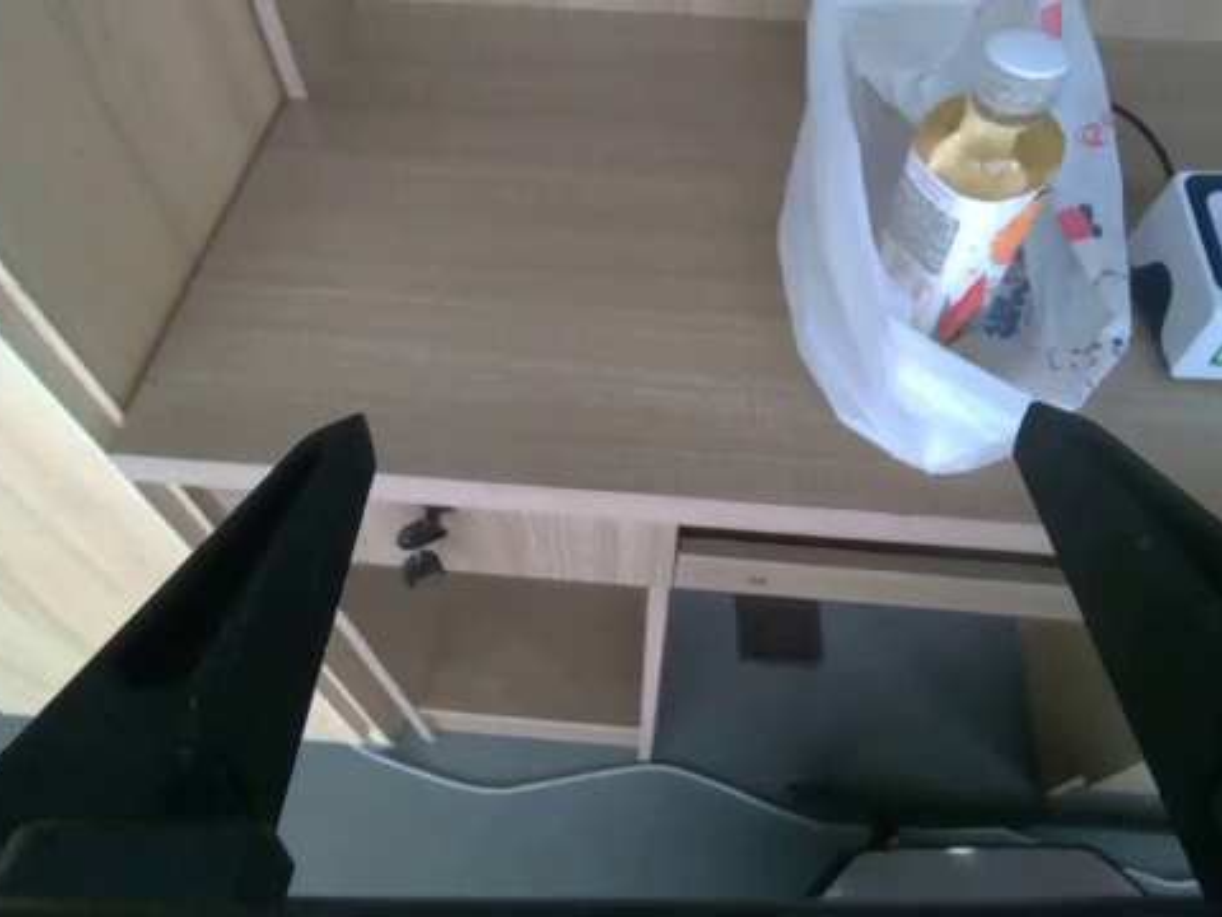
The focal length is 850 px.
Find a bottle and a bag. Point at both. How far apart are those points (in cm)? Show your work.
Bottle: at (989, 141), depth: about 39.1 cm
Bag: at (933, 403), depth: about 39.7 cm
Difference in the image plane: about 12.4 cm
Depth difference = 39.7 - 39.1 = 0.6 cm
Total distance = sqrt(difference in the image plane^2 + depth difference^2) = sqrt(12.4^2 + 0.6^2) = 12.4 cm
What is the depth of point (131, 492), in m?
0.527
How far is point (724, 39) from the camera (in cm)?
69.4
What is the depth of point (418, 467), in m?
0.462
